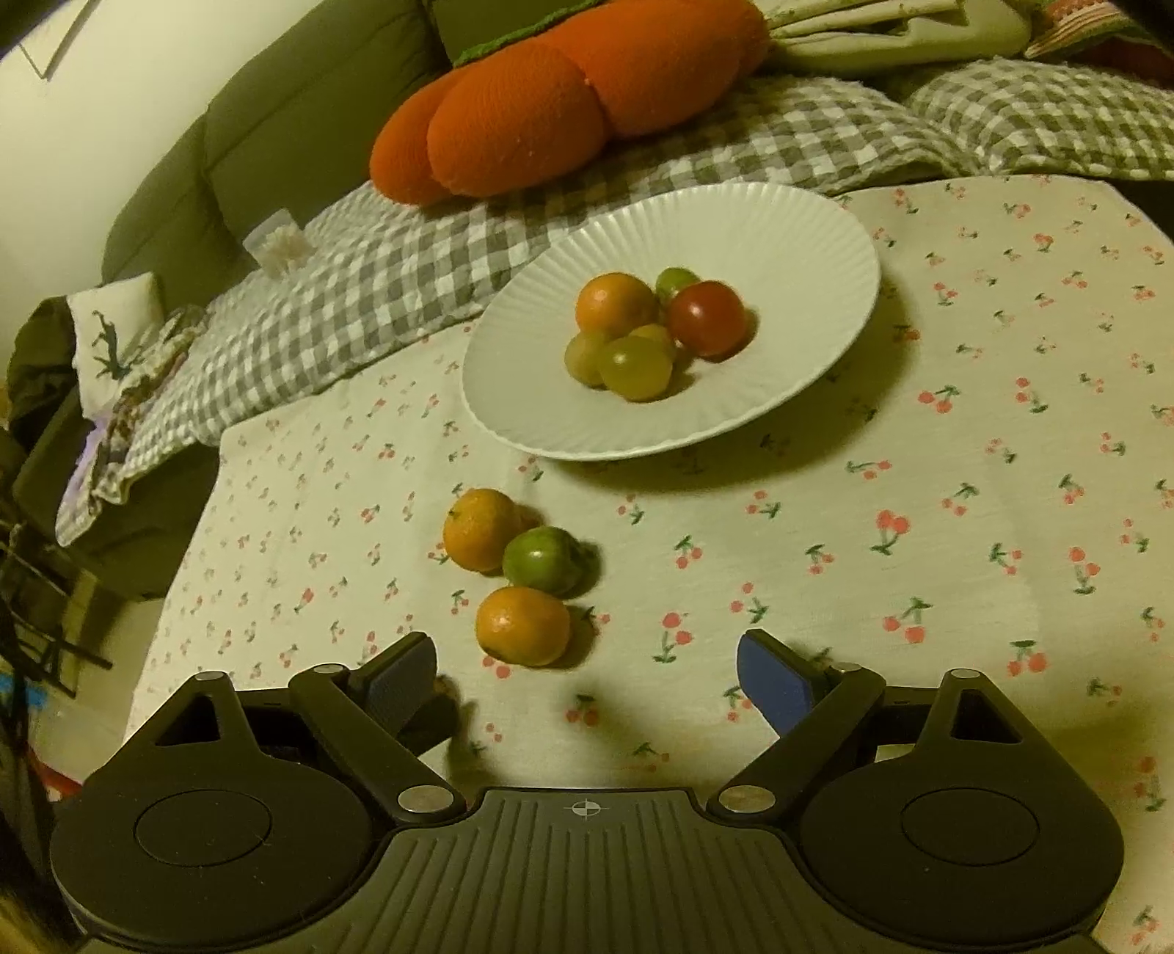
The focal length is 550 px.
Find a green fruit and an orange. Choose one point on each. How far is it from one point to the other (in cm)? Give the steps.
Green fruit: at (544, 558), depth ≈ 20.5 cm
Orange: at (523, 627), depth ≈ 18.6 cm
Difference in the image plane ≈ 2.3 cm
Depth difference = 20.5 - 18.6 = 1.9 cm
Distance = sqrt(difference in the image plane^2 + depth difference^2) = sqrt(2.3^2 + 1.9^2) = 3.0 cm
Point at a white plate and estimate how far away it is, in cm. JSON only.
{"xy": [797, 256], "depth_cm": 23.6}
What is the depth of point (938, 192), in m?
0.23
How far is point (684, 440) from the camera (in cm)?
18.0
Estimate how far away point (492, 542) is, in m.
0.22
